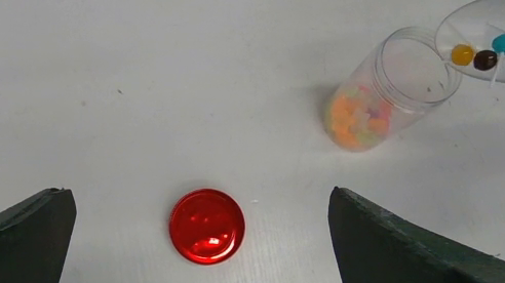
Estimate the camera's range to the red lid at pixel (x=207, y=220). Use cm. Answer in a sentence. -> The red lid at pixel (x=207, y=220) appears at a camera distance of 38.5 cm.
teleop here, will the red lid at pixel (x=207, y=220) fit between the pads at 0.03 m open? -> No.
